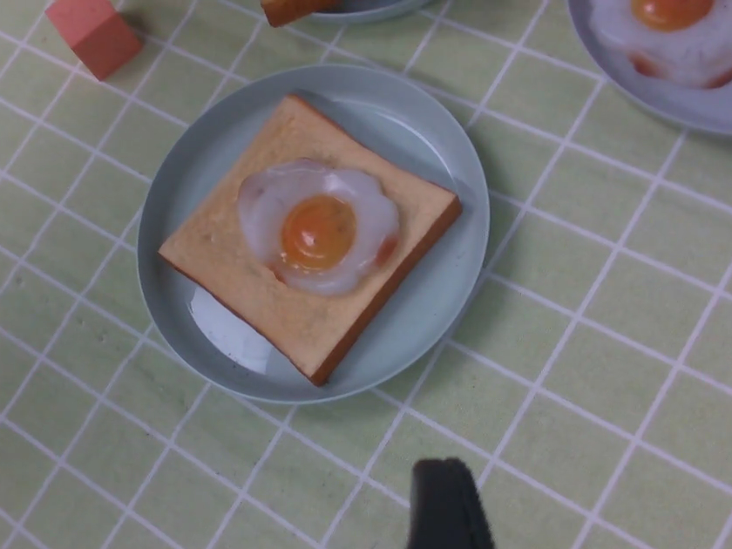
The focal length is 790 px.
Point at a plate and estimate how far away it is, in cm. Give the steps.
Position in the image: (386, 111)
Endpoints: (164, 338), (462, 129)
Apparent span = √((462 - 164)² + (338 - 129)²) = 364 px
Physical span ≈ 18.6 cm
Distance = focal length × physical span / apparent span = 790 × 18.6 / 364 = 40.4 cm
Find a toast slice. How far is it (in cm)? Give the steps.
Position in the image: (312, 325)
Endpoints: (240, 317), (375, 154)
Apparent span = √((375 - 240)² + (317 - 154)²) = 212 px
Physical span ≈ 10.9 cm
Distance = focal length × physical span / apparent span = 790 × 10.9 / 212 = 40.6 cm
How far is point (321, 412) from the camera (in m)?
0.397
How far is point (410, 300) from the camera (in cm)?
39.9
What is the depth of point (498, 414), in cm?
37.5
